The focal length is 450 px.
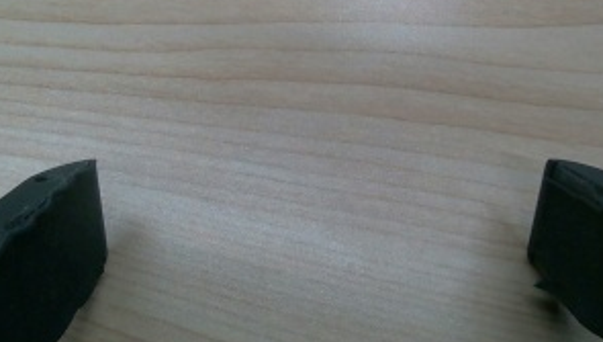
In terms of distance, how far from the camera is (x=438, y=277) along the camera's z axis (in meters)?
0.099

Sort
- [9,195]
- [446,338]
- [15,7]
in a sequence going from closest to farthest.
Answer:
[9,195] → [446,338] → [15,7]

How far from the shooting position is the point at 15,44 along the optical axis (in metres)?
0.119

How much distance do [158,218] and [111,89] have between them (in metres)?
0.039

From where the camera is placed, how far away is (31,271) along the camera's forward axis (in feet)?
0.209

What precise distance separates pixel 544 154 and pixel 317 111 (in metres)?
0.057

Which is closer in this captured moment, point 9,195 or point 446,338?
point 9,195

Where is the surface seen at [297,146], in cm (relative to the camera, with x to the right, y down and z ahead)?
(-0.1, -0.6, 11.0)

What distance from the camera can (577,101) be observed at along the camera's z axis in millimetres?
118

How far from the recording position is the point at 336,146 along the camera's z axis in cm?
11.0

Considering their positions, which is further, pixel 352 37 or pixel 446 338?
pixel 352 37

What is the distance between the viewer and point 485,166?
109 mm

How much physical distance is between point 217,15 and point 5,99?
0.201 feet

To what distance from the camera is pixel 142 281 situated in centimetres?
9.5

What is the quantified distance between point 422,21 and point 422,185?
0.167 feet

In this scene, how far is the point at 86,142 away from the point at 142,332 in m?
0.048

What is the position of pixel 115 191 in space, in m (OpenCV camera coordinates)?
(-0.044, 0.005, 0.103)

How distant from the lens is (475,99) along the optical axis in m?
0.117

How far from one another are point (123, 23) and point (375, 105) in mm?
75

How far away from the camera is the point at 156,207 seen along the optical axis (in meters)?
0.102

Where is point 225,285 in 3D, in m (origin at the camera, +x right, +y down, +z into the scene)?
(-0.016, 0.024, 0.096)

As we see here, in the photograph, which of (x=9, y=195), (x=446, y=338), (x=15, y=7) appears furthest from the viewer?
(x=15, y=7)

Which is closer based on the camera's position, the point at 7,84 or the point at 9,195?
the point at 9,195
